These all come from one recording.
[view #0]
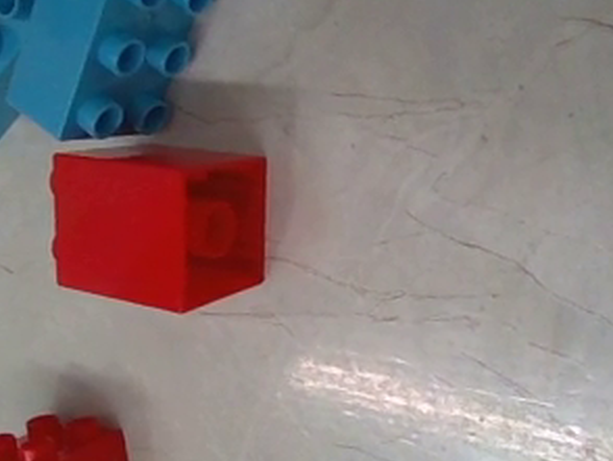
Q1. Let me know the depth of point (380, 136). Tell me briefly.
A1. Roughly 18.2 centimetres from the viewpoint.

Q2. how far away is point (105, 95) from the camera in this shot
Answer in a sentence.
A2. It's roughly 19.2 centimetres from the lens.

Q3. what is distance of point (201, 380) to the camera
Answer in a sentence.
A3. It's about 22.0 centimetres away.

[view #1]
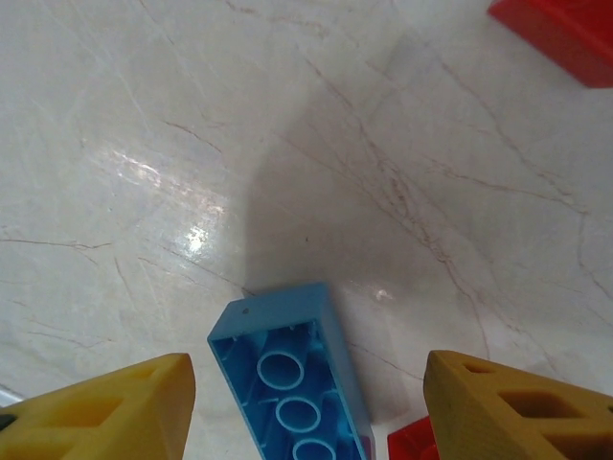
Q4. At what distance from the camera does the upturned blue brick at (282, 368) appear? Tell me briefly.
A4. Somewhere near 10.9 centimetres.

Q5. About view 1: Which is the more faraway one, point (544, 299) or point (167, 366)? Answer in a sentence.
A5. It would be point (544, 299).

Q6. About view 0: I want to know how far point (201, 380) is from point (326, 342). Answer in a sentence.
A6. They're about 4.2 centimetres apart.

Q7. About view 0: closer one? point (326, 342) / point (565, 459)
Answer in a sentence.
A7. Point (565, 459) is the nearer one.

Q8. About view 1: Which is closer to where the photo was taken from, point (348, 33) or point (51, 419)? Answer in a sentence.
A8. That's point (51, 419).

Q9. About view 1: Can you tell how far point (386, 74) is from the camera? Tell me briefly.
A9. About 9.5 centimetres from the camera.

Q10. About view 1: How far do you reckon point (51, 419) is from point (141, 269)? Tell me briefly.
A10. ~6.5 centimetres

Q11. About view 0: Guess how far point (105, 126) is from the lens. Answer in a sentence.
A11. I'd say 19.6 centimetres.

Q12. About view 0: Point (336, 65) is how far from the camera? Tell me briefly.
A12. 18.5 centimetres or so.

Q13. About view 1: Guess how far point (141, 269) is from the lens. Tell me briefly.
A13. Looks like 12.4 centimetres.

